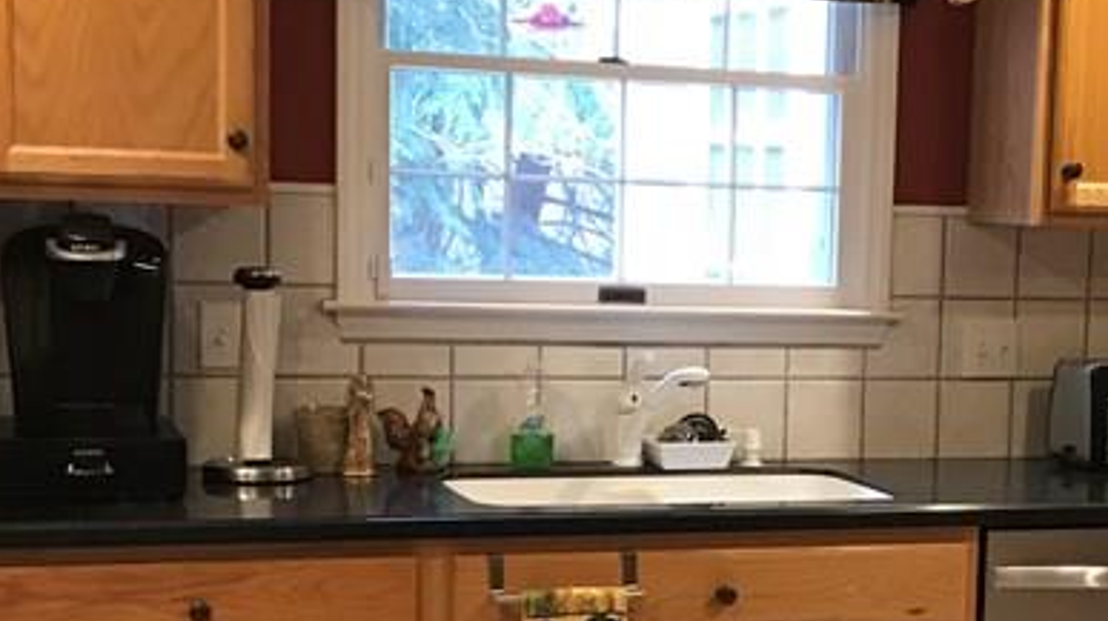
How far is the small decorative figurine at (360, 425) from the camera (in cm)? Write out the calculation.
Edges: (360, 370), (354, 481)
Physical span ≈ 18.8 cm
Apparent span = √((360 − 354)² + (481 − 370)²) = 111 px
Focal length ≈ 2370 px
Depth = focal length × physical span ÷ apparent span = 2370 × 18.8 ÷ 111 = 401.4 cm
